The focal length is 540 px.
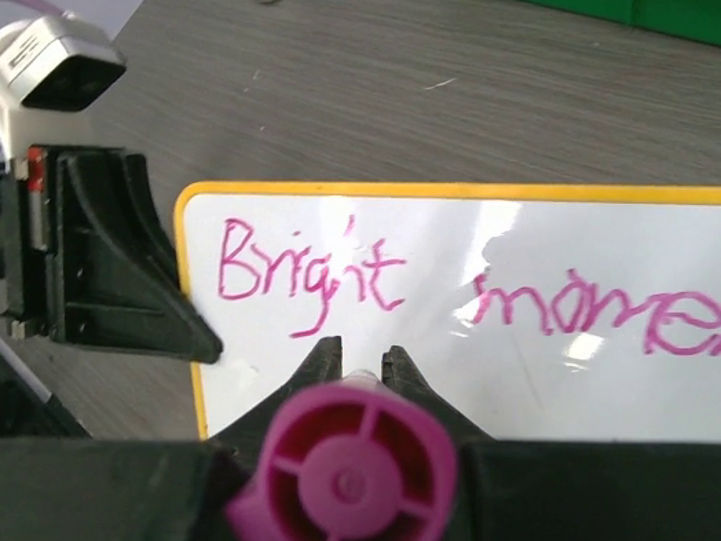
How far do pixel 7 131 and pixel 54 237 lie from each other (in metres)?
0.051

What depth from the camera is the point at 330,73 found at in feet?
1.526

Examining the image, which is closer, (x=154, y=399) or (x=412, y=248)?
(x=412, y=248)

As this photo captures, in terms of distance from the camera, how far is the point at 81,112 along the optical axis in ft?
0.952

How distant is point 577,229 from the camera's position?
0.189m

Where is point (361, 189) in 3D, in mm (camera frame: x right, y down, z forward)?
(0, -33, 225)

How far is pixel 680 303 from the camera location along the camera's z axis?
0.177m

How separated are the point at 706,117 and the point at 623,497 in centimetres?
36.6

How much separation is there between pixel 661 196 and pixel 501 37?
0.909ft

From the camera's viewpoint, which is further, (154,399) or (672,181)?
(154,399)

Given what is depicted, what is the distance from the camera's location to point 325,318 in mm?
245

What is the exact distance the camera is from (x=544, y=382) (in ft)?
0.664

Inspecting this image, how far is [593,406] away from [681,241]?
0.066 m

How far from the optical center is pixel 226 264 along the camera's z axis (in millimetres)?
266

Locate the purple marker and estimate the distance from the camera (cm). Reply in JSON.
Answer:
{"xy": [341, 492], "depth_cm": 4.8}

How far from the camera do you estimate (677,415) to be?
0.182 meters

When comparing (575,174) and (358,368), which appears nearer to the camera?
(358,368)

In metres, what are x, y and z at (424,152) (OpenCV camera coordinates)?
(0.047, -0.086, 0.395)
